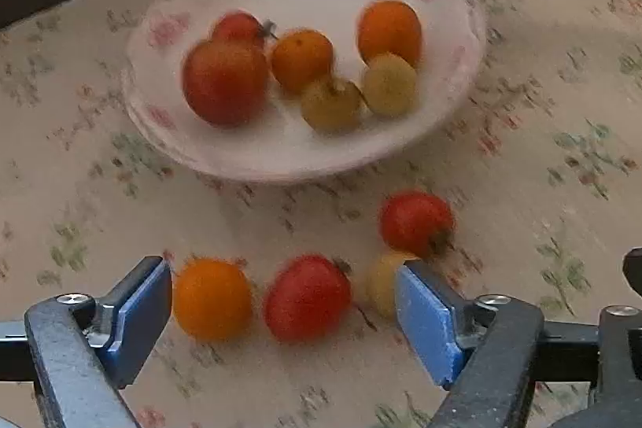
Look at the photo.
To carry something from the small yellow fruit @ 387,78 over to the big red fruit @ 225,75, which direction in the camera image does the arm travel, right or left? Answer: Left.
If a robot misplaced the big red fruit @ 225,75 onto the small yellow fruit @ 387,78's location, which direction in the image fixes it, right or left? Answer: Left.
